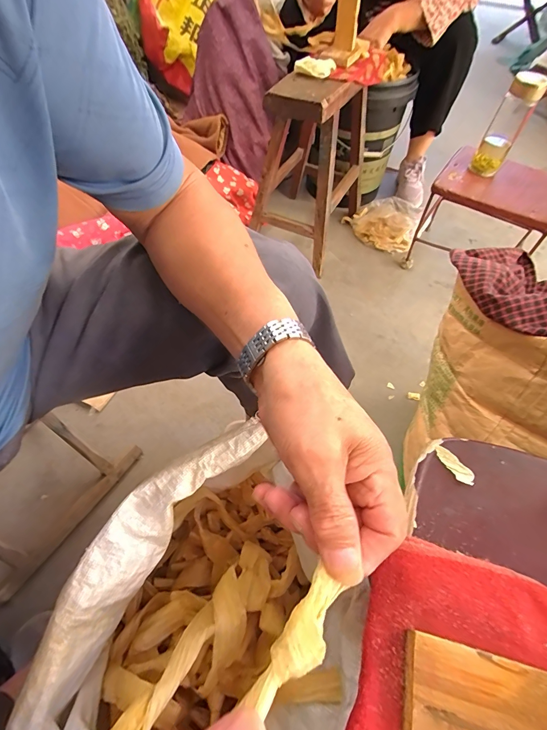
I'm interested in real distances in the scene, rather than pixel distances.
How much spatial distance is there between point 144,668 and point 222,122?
1238 mm

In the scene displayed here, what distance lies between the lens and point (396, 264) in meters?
1.098

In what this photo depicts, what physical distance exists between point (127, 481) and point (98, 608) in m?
0.425

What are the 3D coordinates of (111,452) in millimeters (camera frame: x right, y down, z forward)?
(-331, 179, 708)

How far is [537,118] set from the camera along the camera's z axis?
6.516 feet

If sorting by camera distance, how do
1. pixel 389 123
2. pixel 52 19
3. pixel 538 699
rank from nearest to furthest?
pixel 52 19 → pixel 538 699 → pixel 389 123

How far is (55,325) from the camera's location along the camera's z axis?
1.194 feet

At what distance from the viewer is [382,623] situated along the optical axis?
22.6 centimetres

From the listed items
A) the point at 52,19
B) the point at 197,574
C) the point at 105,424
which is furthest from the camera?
the point at 105,424

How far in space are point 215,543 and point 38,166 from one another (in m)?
0.417

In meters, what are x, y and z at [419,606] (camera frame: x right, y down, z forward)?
(0.098, 0.161, 0.232)

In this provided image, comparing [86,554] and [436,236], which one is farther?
[436,236]

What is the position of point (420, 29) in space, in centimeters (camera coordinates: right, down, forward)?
(39.8, -90.7, 93.6)

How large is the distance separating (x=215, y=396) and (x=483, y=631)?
64.3 cm

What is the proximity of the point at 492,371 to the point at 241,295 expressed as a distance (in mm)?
385

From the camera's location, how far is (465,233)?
1.173 meters

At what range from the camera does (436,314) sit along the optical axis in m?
0.994

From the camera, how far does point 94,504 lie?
643 mm

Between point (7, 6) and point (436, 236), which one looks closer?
point (7, 6)

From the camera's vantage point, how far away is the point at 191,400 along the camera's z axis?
795 mm

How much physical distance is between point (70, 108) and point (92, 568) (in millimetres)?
328

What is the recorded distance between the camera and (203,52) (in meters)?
1.070

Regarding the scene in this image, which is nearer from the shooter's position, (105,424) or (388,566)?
(388,566)
